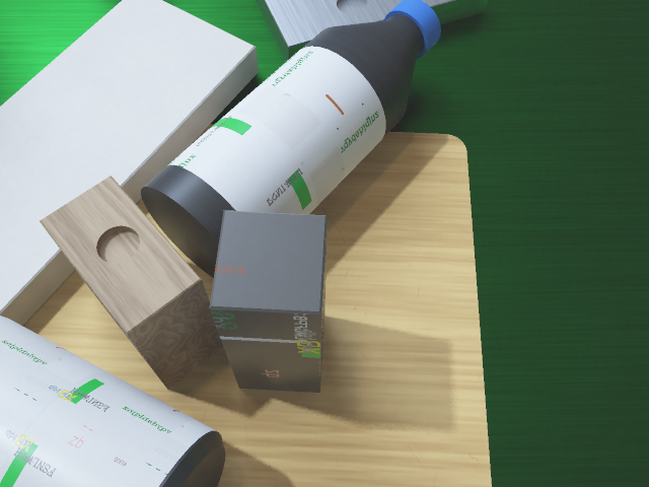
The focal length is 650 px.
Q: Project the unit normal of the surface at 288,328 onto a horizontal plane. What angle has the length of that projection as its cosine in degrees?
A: 0°
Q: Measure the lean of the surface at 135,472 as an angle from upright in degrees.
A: 73°
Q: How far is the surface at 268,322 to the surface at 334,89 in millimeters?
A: 130 mm
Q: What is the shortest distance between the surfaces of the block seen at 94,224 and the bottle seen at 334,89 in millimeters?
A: 11 mm
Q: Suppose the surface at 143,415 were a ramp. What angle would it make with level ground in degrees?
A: 48°
